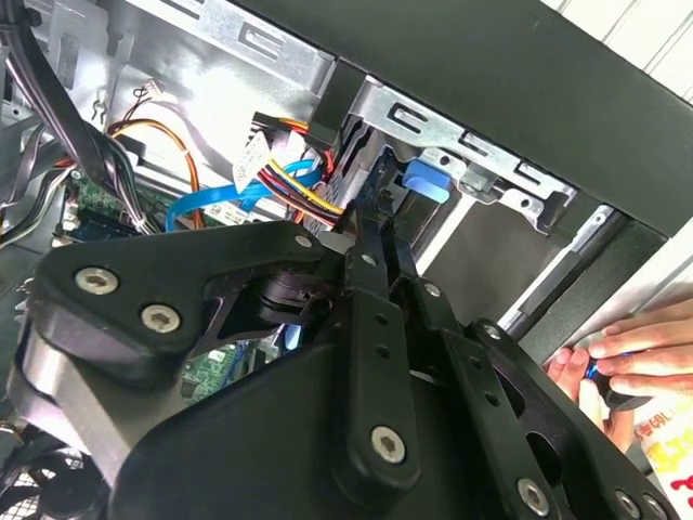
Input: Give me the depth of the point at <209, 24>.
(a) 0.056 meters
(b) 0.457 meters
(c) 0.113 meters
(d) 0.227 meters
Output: (c) 0.113 meters
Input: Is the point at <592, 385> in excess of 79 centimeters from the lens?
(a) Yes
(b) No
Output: (b) No
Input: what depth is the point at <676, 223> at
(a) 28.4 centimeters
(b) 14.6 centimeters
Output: (b) 14.6 centimeters
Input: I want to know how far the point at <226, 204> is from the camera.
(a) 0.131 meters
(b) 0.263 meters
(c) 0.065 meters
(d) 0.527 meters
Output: (b) 0.263 meters
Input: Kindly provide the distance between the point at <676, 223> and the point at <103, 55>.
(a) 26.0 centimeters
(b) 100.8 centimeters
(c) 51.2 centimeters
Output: (a) 26.0 centimeters
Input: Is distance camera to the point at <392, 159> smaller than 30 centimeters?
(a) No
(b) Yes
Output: (b) Yes
